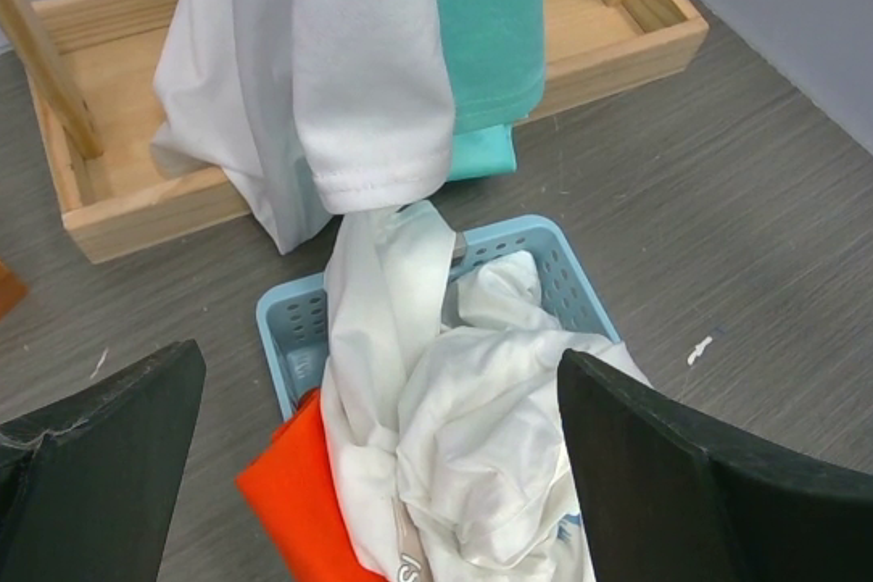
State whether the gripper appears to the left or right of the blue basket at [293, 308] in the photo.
right
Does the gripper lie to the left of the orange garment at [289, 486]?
Nope.
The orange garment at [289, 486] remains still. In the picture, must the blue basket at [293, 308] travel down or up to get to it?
down
